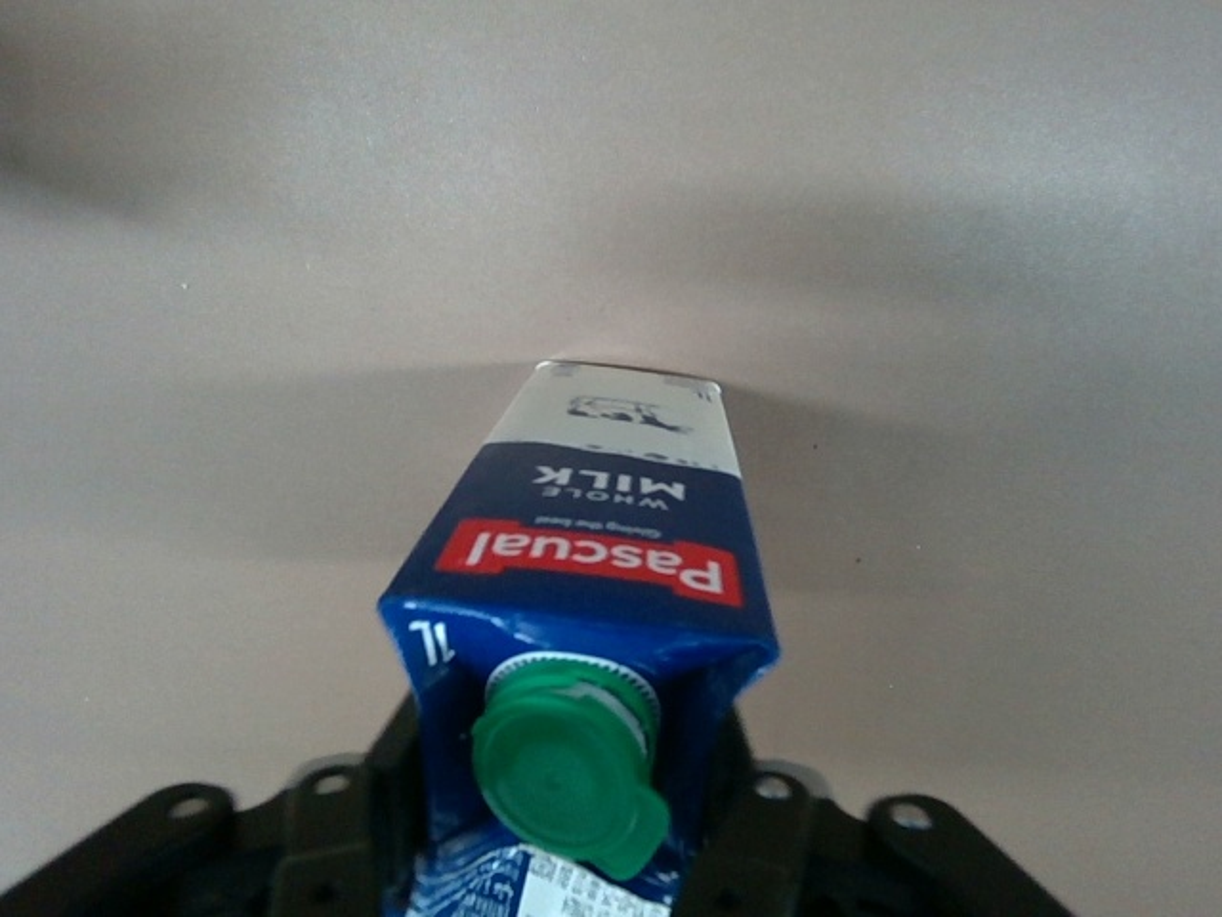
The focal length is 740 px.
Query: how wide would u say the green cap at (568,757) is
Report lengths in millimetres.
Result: 32mm
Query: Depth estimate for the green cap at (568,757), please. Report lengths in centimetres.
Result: 11.6cm
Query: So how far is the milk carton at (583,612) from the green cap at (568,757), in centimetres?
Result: 2.3cm
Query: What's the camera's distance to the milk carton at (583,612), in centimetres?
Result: 12.5cm
